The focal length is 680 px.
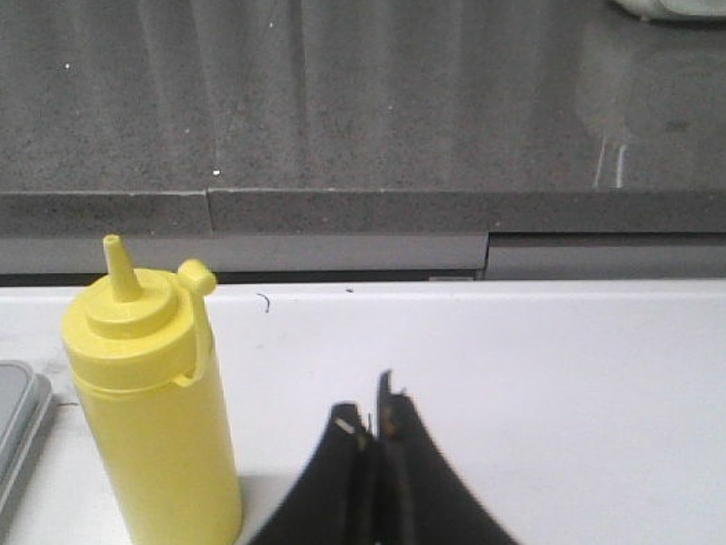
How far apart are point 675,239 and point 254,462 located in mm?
383

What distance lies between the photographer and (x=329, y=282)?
0.579 m

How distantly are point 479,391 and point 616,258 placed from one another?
0.190 metres

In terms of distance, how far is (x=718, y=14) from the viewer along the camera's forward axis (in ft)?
2.742

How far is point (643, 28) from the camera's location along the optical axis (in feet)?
2.804

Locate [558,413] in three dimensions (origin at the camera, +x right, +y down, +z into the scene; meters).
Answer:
(0.132, 0.095, 0.462)

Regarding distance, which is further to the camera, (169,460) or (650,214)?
(650,214)

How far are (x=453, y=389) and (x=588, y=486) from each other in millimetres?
107

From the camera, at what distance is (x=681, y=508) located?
1.326 ft

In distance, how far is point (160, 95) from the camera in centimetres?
66.7

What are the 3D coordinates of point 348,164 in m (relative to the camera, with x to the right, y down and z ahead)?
(-0.012, -0.088, 0.552)

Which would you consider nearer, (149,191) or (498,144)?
(149,191)

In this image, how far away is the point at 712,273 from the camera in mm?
589

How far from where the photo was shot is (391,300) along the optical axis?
559mm

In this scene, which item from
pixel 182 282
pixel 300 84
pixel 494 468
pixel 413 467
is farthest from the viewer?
pixel 300 84

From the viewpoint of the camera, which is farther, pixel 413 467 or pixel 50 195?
pixel 50 195

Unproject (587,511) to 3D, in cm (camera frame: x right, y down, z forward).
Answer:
(13.1, 14.0, 40.3)

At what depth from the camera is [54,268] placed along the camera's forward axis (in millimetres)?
565

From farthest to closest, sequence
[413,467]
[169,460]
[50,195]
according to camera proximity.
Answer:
1. [50,195]
2. [169,460]
3. [413,467]

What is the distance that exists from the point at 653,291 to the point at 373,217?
0.244 m

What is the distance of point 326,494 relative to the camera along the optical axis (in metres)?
0.083

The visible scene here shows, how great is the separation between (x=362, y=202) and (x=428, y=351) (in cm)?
12.4

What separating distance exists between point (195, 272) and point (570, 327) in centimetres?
37.8
